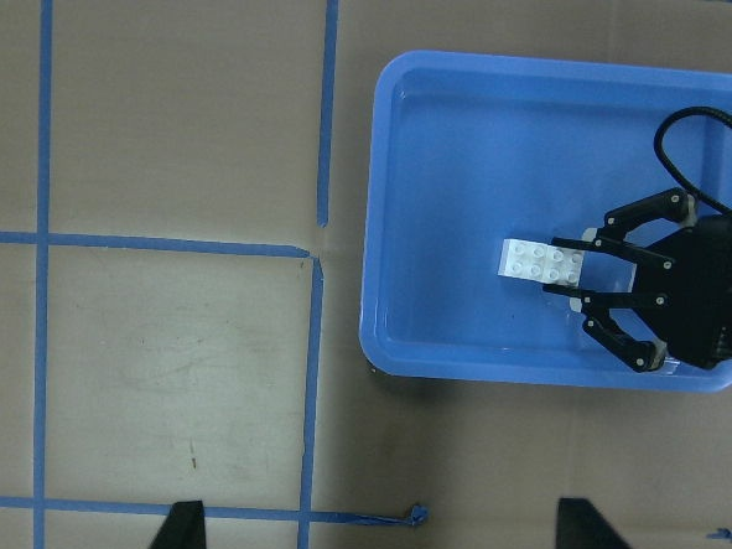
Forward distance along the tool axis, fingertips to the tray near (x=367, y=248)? ~0.318 m.
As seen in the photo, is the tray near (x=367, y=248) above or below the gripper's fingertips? Above.
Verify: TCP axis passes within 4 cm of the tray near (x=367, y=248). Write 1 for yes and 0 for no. 0
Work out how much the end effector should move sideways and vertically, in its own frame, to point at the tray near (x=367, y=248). Right by 0.008 m / up by 0.064 m.
